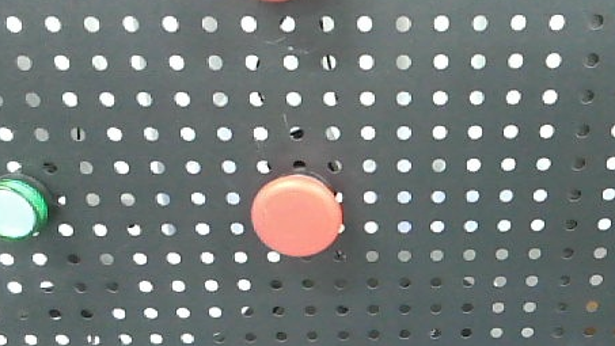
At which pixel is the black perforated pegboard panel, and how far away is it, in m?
(539, 125), 0.294 m
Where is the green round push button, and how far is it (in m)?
(8, 208), 0.294 m
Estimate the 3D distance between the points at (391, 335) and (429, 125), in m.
0.12
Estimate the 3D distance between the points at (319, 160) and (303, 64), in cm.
4.4
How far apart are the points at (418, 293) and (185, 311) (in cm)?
11.7
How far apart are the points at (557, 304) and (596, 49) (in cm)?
12.8
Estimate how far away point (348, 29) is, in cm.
27.5
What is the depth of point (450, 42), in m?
0.28
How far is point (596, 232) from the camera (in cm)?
31.9
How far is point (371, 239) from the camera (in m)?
0.32
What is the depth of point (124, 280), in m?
0.33
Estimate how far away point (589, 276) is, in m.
0.33
